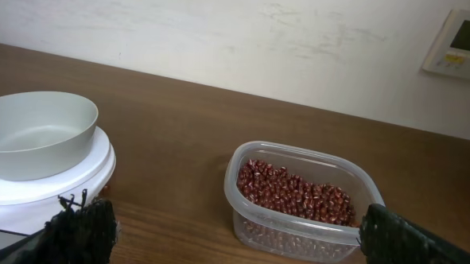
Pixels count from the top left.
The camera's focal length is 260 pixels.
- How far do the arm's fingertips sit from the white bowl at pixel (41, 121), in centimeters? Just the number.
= 33.0
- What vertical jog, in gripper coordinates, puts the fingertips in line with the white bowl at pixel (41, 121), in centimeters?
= 6.0 down
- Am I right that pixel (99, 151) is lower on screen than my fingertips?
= no
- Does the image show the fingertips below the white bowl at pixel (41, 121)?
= yes
